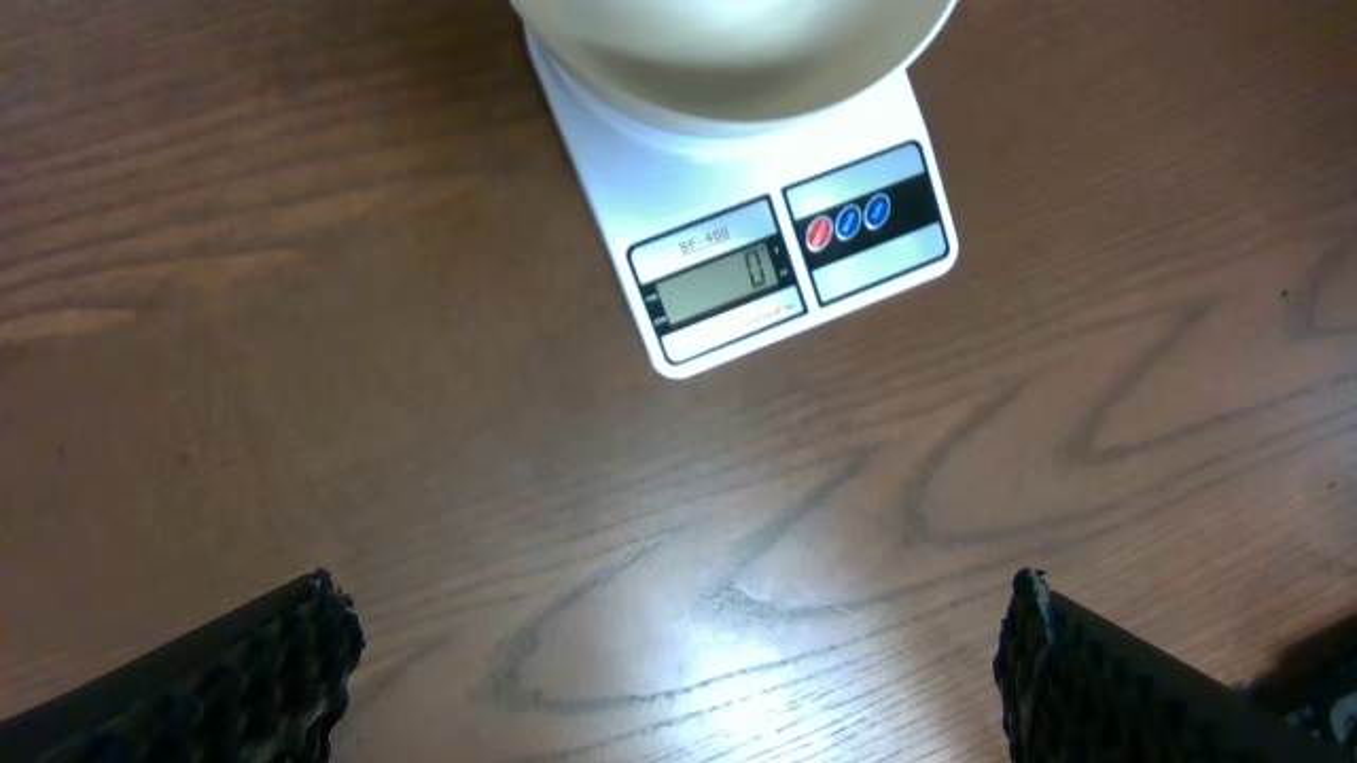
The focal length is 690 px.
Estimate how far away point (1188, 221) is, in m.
0.347
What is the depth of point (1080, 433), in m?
0.344
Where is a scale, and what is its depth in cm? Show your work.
Position in the image: (789, 251)
Edges: (593, 212), (911, 88)
Size in the image = sqrt((911 - 593)**2 + (212 - 88)**2) = 341 px
True size ~ 15.2 cm
Depth = focal length * true size / size in the image = 690 * 15.2 / 341 = 30.8 cm
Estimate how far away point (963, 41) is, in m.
0.328
